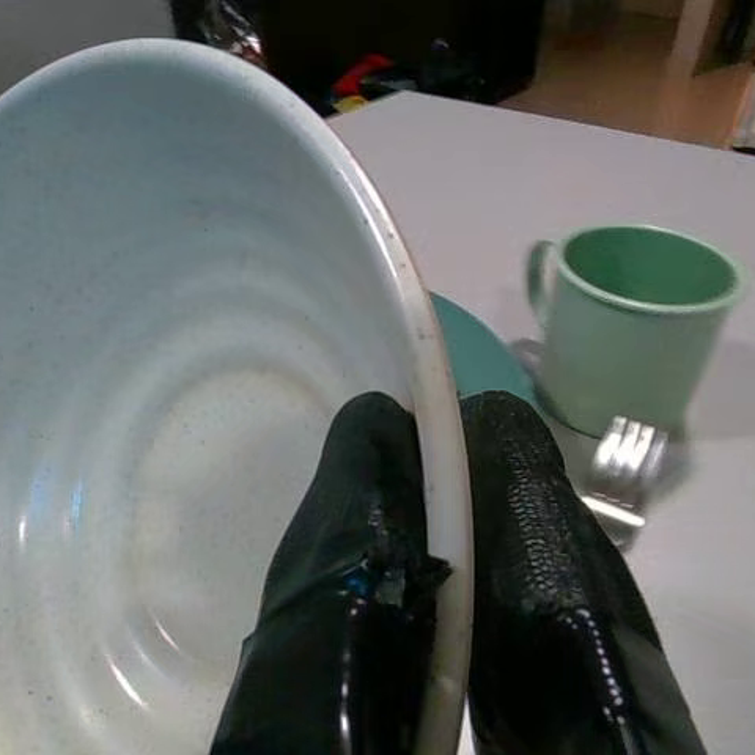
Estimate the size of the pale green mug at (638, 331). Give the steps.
True span ≈ 9.6 cm
Edges: (630, 226), (646, 421)
Apparent span = √((646 - 630)² + (421 - 226)²) = 196 px
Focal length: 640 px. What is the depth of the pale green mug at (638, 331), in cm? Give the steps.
Depth = focal length × true span / apparent span = 640 × 9.6 / 196 = 31.3 cm
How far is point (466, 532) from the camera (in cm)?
6.4
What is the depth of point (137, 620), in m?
0.138
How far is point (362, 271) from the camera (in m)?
0.074
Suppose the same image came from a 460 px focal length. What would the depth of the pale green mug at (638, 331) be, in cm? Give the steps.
Depth = focal length × true span / apparent span = 460 × 9.6 / 196 = 22.5 cm
